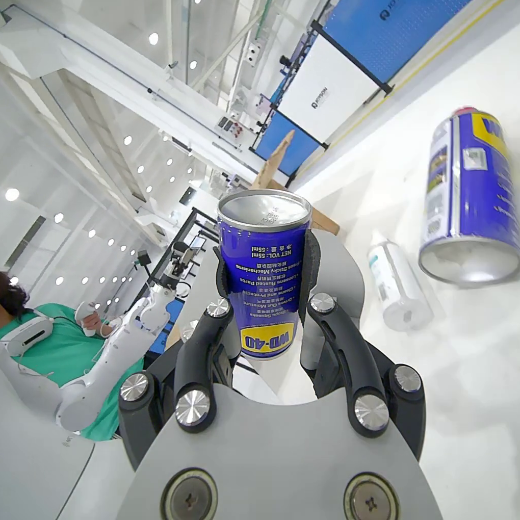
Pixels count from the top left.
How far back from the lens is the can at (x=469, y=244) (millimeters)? About 164 mm.
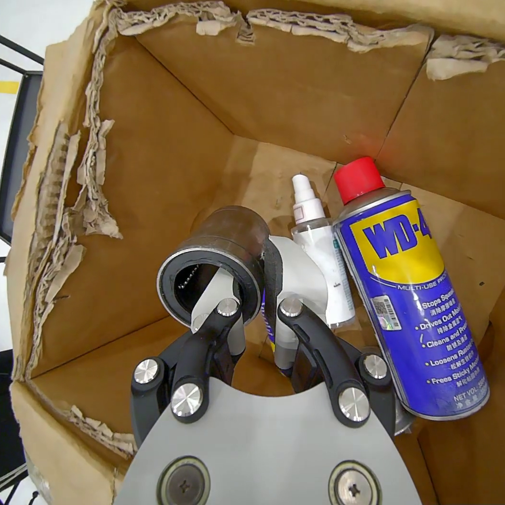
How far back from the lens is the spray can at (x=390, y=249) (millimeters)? About 153 mm.
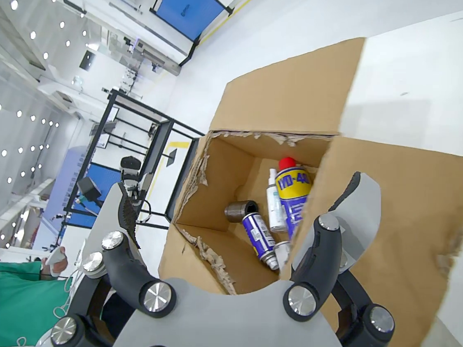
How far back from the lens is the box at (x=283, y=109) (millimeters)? About 291 mm.
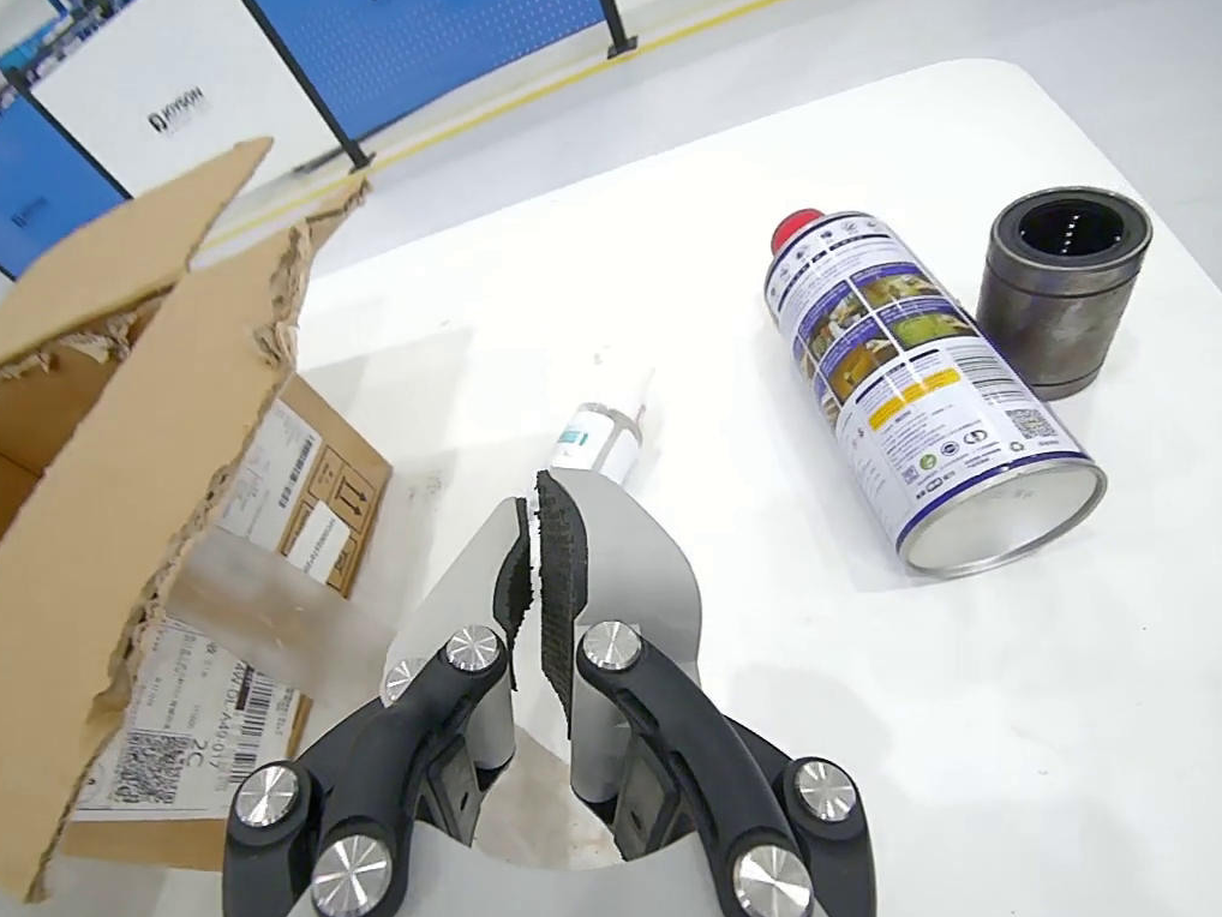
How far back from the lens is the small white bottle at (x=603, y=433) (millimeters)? About 294 mm.
